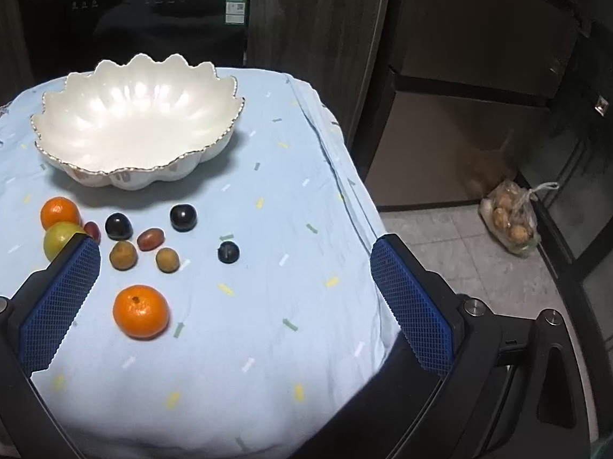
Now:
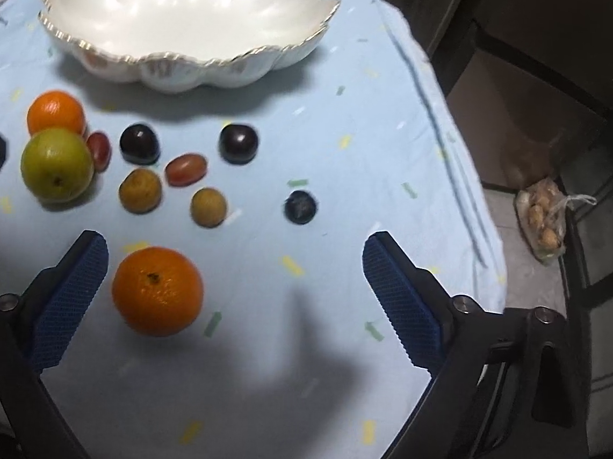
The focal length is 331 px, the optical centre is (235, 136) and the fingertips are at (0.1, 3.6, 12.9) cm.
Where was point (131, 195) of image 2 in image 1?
[117, 258]
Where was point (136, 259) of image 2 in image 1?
[125, 291]
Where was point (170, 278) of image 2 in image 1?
[146, 298]
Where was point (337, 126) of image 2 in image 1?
[254, 193]
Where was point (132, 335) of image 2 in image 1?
[130, 342]
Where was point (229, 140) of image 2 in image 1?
[176, 216]
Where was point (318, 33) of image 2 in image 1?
[228, 131]
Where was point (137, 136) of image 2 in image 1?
[116, 221]
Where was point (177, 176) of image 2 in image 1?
[145, 244]
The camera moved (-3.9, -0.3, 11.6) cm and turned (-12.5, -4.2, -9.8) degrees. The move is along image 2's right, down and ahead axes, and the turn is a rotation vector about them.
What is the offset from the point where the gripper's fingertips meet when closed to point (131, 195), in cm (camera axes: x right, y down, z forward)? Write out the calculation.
Same point in image 1: (117, 258)
Lens distortion: too large to triangulate
Depth ≈ 18.8 cm
Right of the camera ≈ -6.2 cm
Down from the camera ≈ 3.5 cm
From the fingertips = (right, down, depth) - fingertips = (-6.2, 3.5, 18.8) - (0.1, 3.6, 12.9) = (-6.3, -0.1, 5.9) cm
Between the fingers? no
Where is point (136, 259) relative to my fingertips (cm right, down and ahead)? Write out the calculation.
Same point in image 1: (125, 291)
Lens distortion: too large to triangulate
Depth ≈ 14.7 cm
Right of the camera ≈ -4.8 cm
Down from the camera ≈ 5.9 cm
From the fingertips = (right, down, depth) - fingertips = (-4.8, 5.9, 14.7) - (0.1, 3.6, 12.9) = (-4.9, 2.3, 1.8) cm
Between the fingers? no
